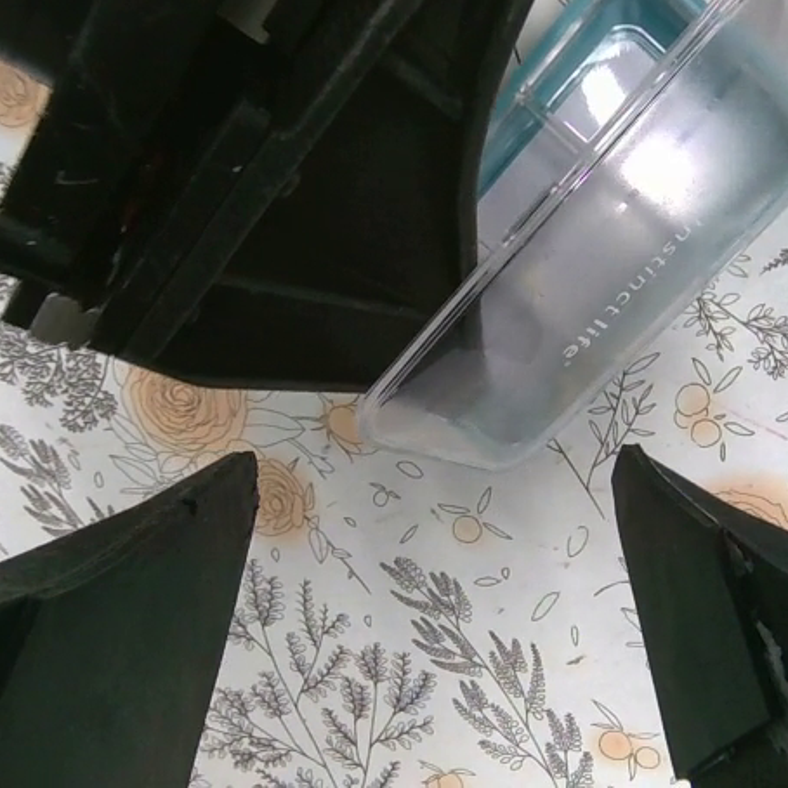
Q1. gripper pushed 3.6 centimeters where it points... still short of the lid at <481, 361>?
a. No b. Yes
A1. a

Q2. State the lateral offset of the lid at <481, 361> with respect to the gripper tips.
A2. Right 1.0 centimeters.

